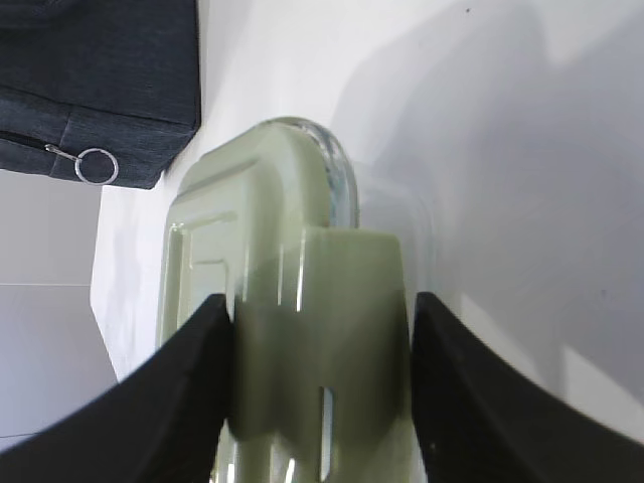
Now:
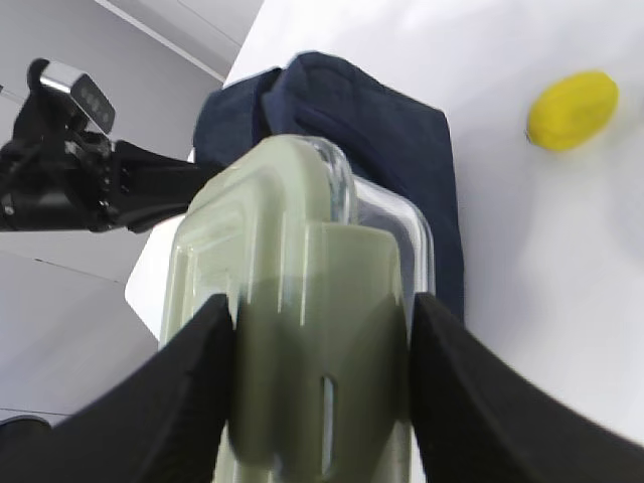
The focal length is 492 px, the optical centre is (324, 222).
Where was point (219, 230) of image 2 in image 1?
moved
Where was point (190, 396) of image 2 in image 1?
on the gripper
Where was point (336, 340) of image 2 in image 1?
moved
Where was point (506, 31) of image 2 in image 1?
out of view
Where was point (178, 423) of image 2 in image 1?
on the gripper
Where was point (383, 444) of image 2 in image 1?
moved
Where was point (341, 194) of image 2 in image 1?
moved
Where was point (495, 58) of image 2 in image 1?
out of view
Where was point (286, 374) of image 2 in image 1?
moved
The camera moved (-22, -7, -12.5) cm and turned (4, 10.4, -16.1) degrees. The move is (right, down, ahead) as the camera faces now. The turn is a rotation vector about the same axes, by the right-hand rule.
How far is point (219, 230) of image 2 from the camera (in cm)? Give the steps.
In image 1: it moved, so can't triangulate
Depth by eye ≈ 14.4 cm
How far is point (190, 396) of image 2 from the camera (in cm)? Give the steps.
In image 1: it moves with the camera, so can't triangulate
Depth by eye ≈ 7.9 cm
